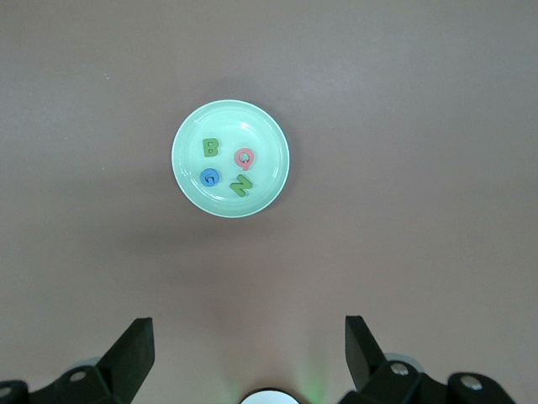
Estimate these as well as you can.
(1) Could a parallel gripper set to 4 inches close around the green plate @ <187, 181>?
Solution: no
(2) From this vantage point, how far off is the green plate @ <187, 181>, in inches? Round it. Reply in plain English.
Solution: The photo places the green plate @ <187, 181> at a depth of 22 inches.
